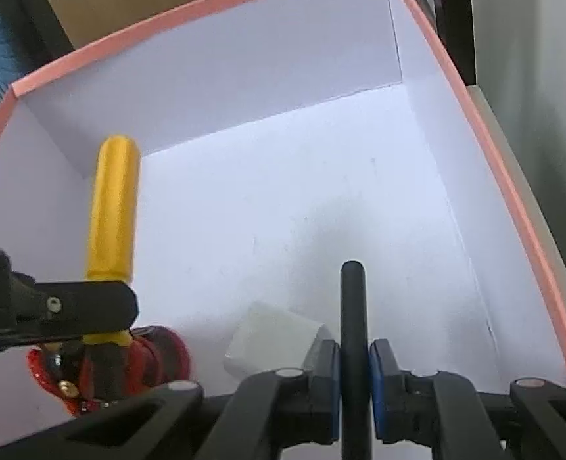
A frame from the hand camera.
Q: please estimate depth for pixel 183,184
In meters, please. Tell me briefly.
A: Close to 0.369m.
Q: please estimate depth for pixel 364,219
In meters, please. Tell me briefly.
A: Close to 0.299m.
Q: please estimate depth for pixel 275,163
In meters, please. Tell me briefly.
A: Close to 0.350m.
Q: please estimate depth for pixel 158,142
In meters, please. Tell me briefly.
A: Close to 0.395m.
Q: please estimate depth for pixel 254,453
In meters, please. Tell me briefly.
A: Close to 0.066m.
